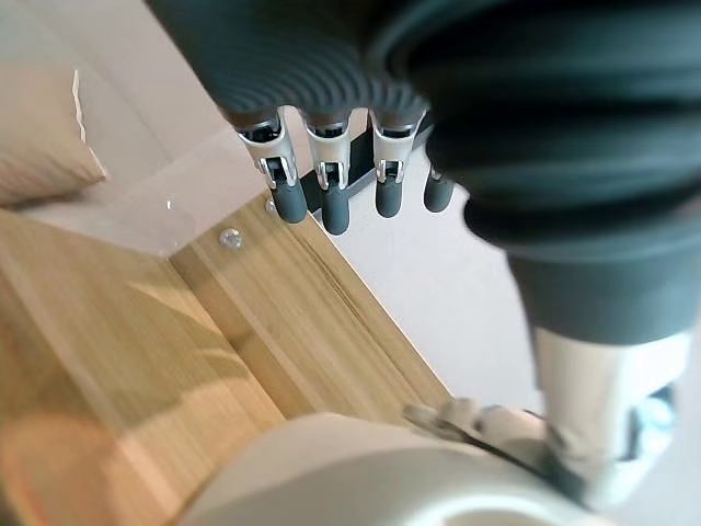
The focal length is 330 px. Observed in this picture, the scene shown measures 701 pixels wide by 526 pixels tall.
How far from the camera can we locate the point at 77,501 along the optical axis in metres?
0.051

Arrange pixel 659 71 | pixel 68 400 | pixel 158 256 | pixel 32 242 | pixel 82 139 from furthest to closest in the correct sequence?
pixel 82 139 > pixel 158 256 > pixel 32 242 > pixel 68 400 > pixel 659 71

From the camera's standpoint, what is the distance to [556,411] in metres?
0.063

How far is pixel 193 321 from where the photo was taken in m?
0.139

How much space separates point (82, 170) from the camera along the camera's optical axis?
527 millimetres

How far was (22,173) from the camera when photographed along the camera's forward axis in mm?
493

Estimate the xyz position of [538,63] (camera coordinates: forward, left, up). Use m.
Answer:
(0.038, -0.021, 0.024)

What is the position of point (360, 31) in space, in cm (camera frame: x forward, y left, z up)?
(5.0, 0.0, 3.7)

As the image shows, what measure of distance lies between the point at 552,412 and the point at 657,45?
60 mm

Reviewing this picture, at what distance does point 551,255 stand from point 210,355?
0.125 m

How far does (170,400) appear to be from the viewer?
3.40 inches

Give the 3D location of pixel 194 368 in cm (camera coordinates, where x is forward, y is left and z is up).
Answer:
(11.1, 5.6, -3.2)

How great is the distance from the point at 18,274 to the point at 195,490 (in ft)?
0.202

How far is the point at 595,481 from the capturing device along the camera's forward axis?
6.8 centimetres

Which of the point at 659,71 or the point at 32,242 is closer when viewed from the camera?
the point at 659,71

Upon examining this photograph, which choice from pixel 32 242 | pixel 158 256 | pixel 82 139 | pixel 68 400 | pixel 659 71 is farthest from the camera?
pixel 82 139

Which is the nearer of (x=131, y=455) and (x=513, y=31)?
(x=513, y=31)

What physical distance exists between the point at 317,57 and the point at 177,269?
0.460ft

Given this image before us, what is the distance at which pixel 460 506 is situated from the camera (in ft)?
0.220

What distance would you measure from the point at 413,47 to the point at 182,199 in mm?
168

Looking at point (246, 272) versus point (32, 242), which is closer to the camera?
point (32, 242)

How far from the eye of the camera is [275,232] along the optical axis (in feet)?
0.579

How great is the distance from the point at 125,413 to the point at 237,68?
74 mm
